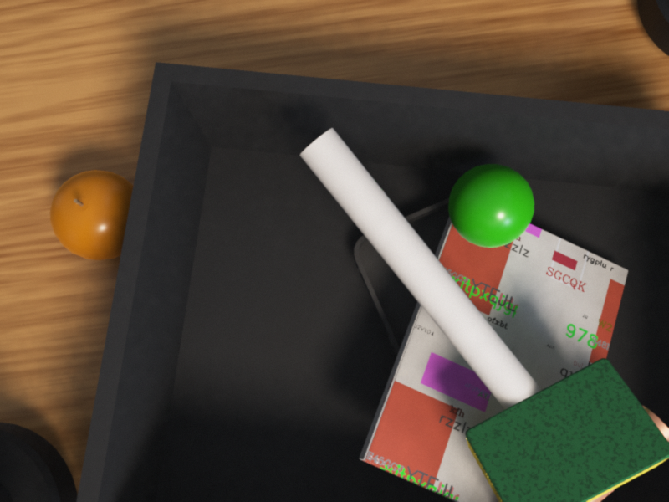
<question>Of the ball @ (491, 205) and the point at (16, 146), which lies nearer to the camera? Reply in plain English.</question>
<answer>Going with the ball @ (491, 205).</answer>
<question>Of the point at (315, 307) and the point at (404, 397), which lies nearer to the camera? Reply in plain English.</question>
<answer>Going with the point at (404, 397).</answer>
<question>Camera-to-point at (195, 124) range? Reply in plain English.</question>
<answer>Looks like 454 millimeters.</answer>
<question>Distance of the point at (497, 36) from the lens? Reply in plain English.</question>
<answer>Depth: 522 millimeters.</answer>
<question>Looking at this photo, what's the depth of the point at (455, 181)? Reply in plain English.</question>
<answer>The depth is 497 millimeters.</answer>
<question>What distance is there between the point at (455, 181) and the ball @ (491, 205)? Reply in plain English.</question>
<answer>Around 100 millimeters, point to point.</answer>
